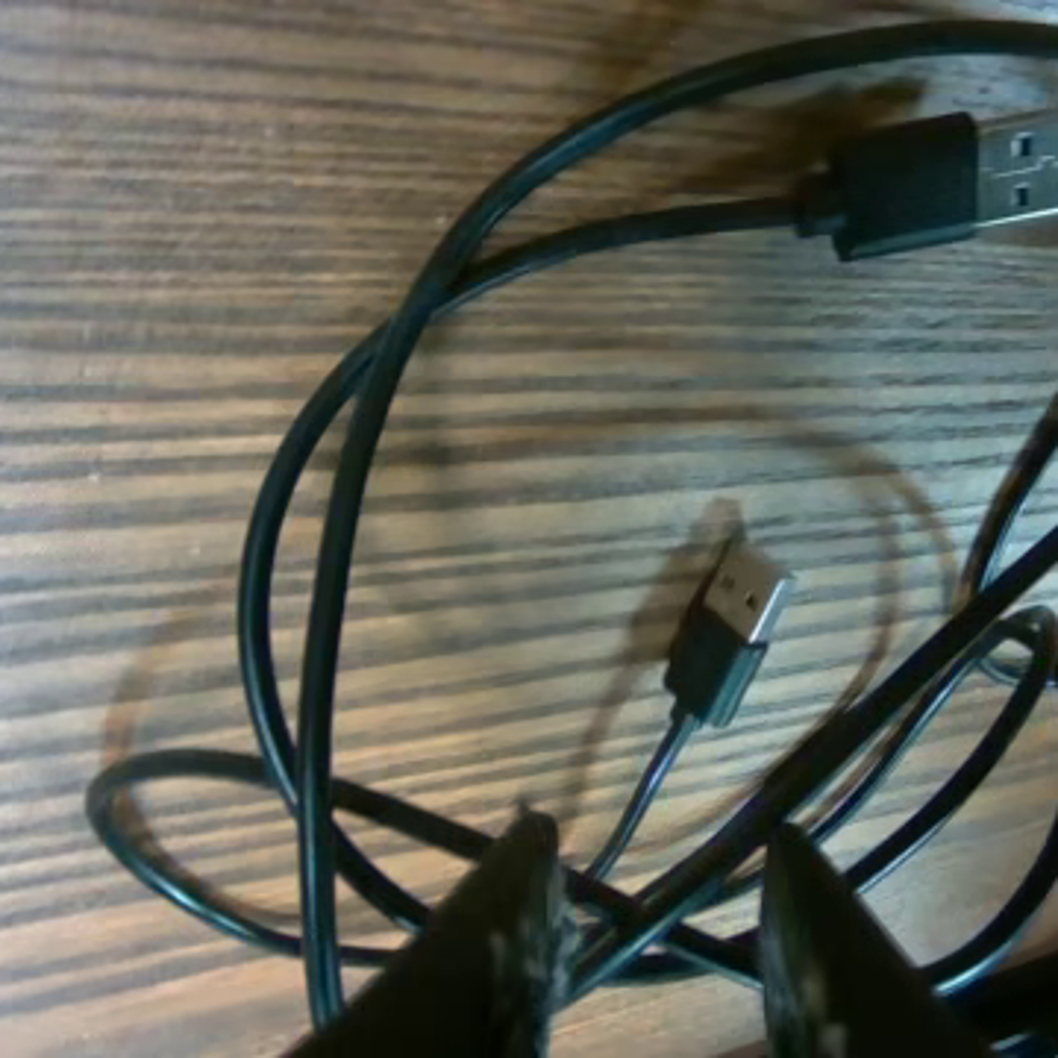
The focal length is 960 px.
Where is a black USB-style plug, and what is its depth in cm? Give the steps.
Pixel: (941, 177)
Opposite edges: (924, 118), (949, 239)
Span in pixels = sqrt((949 - 924)^2 + (239 - 118)^2) = 124 px
Physical span: about 1.5 cm
Depth = focal length * physical span / span in pixels = 960 * 1.5 / 124 = 11.6 cm
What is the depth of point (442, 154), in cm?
10.4
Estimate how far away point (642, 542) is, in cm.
14.7
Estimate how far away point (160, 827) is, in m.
0.143
